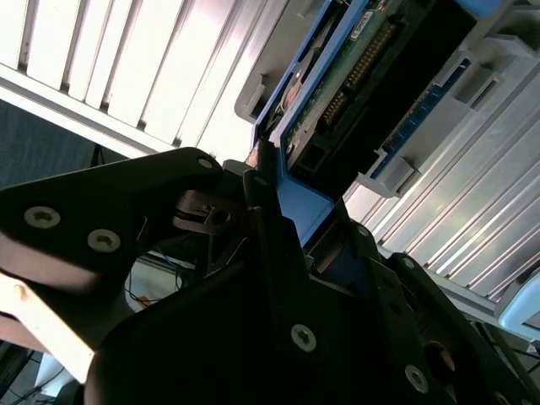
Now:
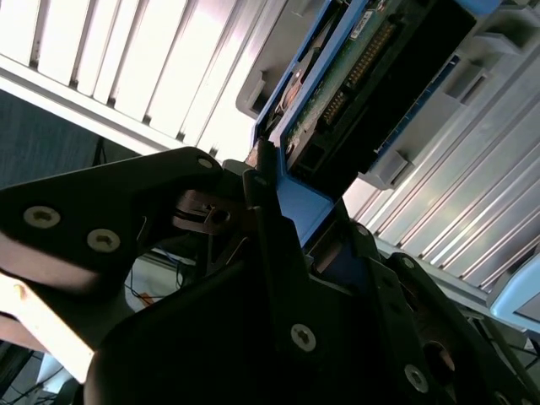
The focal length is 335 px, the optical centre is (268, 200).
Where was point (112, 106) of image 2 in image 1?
[105, 111]
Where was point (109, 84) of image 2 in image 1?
[101, 88]
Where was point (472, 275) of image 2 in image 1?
[480, 284]
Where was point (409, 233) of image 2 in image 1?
[415, 241]
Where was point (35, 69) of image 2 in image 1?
[24, 72]
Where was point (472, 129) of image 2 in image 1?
[481, 134]
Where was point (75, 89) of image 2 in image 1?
[66, 93]
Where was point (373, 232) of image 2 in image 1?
[377, 239]
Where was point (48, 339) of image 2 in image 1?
on the gripper
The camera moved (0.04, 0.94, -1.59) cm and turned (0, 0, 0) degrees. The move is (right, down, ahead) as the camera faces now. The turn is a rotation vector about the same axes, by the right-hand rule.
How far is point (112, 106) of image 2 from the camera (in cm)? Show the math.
In image 1: (105, 111)
Lens distortion: small
With the camera's turn undone = (105, 111) rotated by (0, 0, 0) degrees = (105, 111)
Shift in x = 105 − 112 = -7 px, too small to triangulate
Estimated depth ≈ 36.1 cm
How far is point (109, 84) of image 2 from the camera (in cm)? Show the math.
In image 1: (101, 88)
Lens distortion: small
With the camera's turn undone = (101, 88) rotated by (0, 0, 0) degrees = (101, 88)
Shift in x = 101 − 109 = -8 px, too small to triangulate
Estimated depth ≈ 34.6 cm
